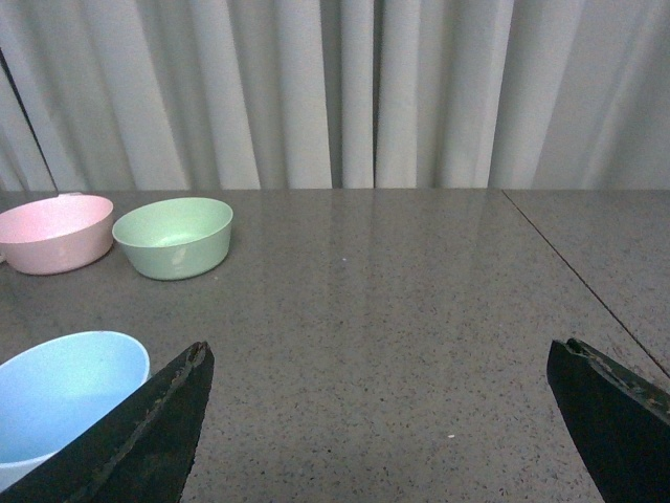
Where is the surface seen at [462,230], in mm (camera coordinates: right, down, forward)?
(156, -32, 512)

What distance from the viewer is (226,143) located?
1.960 feet

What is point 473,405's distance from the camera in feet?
0.911

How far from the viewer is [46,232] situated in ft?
1.559

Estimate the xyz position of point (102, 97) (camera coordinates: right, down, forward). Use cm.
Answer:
(-32.6, -22.1, 57.6)

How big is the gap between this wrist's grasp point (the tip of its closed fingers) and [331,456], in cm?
17.5

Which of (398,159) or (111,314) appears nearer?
(111,314)

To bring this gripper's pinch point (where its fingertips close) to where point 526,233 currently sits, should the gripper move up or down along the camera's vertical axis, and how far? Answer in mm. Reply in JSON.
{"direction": "up", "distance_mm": 51}

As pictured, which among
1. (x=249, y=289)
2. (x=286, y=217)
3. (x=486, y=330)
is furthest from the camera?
(x=286, y=217)

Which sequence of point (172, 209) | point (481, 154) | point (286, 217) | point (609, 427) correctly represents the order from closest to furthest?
point (609, 427), point (172, 209), point (286, 217), point (481, 154)

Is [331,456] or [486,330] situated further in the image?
[486,330]

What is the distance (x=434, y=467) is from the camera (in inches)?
9.41

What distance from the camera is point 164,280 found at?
1.346 ft

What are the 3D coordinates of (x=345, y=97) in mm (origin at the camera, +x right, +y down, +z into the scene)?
(14, -216, 566)

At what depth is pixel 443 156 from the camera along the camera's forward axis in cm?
63.0

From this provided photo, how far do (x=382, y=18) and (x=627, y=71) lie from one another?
0.353m

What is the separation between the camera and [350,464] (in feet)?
0.793

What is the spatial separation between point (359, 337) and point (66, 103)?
0.545 metres

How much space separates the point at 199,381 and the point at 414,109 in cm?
55.6

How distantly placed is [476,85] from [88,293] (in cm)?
52.5

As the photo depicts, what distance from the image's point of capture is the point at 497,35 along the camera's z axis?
516 millimetres

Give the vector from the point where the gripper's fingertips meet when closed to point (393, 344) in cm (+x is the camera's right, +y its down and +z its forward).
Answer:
(3.8, 4.7, 23.1)

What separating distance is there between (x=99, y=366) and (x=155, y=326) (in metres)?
0.125

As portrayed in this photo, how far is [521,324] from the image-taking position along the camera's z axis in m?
0.352

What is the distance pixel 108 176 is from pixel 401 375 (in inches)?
22.45

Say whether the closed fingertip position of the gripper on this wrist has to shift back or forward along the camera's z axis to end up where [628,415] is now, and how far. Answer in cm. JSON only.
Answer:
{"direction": "back", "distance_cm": 2.5}
